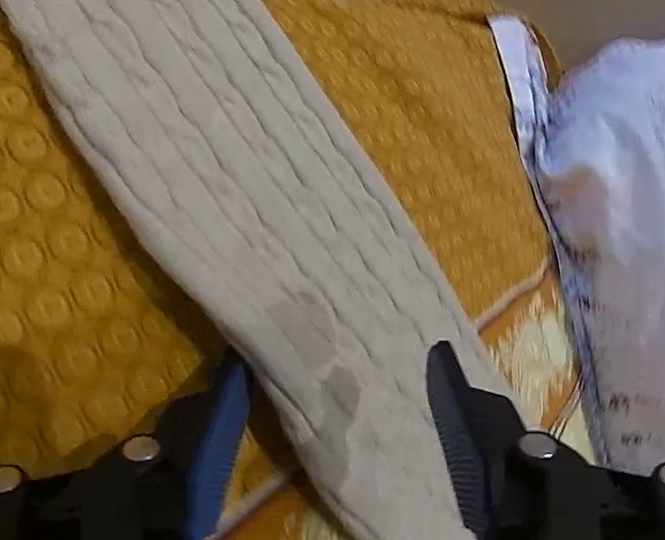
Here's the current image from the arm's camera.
Prompt: Tell me: the spot at <288, 48> or the spot at <571, 205>, which is nearer the camera?
Response: the spot at <288, 48>

Prompt: Tell me how far into the scene the spot at <405, 424> sits, measured from the camera. A rough figure will do.
Response: 16 cm

Prompt: Does the spot at <336, 170> sit beyond the 6 cm mark from the camera? True or false?
Response: true

Prompt: distance from camera to the spot at <459, 110>? A rough figure will do.
Response: 23 cm

Prompt: Estimate how far from the lens the spot at <421, 161> is. A rough figure will do.
Response: 20 cm

